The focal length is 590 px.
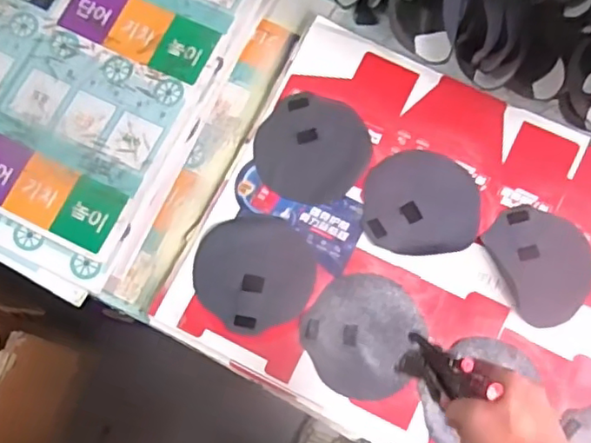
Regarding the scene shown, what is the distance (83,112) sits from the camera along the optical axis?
0.805 metres

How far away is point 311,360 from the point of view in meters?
0.717

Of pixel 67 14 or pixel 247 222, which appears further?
pixel 67 14

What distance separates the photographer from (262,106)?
82.2cm

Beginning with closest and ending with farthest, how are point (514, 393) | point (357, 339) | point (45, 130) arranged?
point (514, 393) < point (357, 339) < point (45, 130)

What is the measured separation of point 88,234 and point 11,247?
10.0 cm

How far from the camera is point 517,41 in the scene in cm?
78.0

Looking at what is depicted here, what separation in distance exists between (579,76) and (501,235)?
0.675 feet

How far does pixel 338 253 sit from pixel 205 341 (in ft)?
0.660

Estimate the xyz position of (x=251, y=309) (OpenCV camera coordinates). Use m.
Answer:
(-0.057, 0.113, 0.736)

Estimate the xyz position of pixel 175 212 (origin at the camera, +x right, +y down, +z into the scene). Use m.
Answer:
(-0.159, -0.009, 0.775)

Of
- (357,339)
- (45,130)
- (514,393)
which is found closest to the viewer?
(514,393)

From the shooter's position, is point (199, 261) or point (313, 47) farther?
point (313, 47)

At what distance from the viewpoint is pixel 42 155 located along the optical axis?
79.1 cm

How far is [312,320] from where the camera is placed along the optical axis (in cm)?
73.3

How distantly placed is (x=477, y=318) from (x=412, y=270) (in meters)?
0.100

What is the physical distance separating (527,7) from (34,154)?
0.646 meters

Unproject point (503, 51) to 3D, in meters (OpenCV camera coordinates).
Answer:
(0.258, -0.209, 0.789)

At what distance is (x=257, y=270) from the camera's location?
0.753 m

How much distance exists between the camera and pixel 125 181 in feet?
2.543

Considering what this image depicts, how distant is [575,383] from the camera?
28.94 inches

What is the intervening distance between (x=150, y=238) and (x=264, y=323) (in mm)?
185

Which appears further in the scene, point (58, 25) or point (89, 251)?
point (58, 25)
